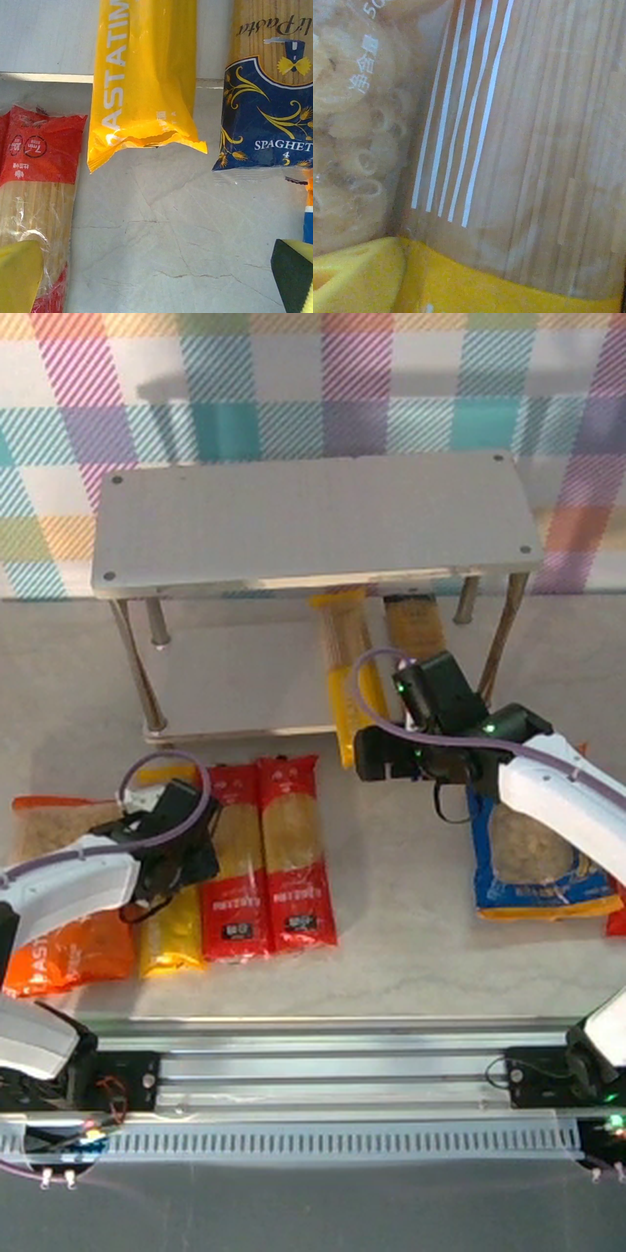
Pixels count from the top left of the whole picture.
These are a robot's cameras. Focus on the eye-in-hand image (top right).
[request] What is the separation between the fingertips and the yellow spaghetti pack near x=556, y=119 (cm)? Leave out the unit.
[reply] 4.7
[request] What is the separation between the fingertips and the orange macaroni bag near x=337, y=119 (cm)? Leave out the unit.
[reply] 6.6
